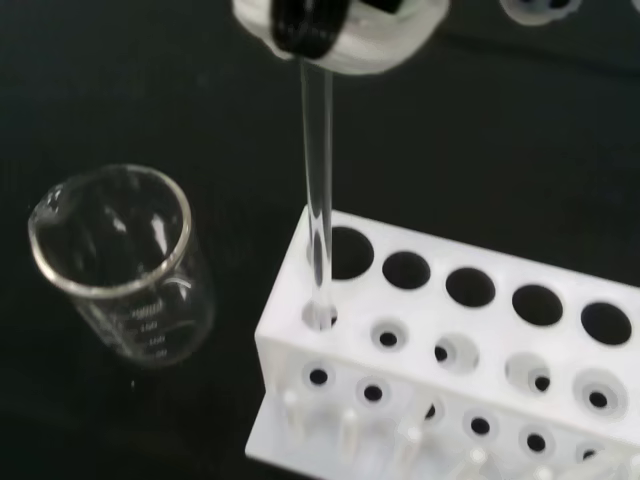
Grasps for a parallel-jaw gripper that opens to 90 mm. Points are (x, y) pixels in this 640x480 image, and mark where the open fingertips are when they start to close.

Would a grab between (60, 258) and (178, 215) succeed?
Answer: No

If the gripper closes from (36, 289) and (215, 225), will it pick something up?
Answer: Yes

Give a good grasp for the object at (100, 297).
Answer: [[38, 305], [215, 218]]

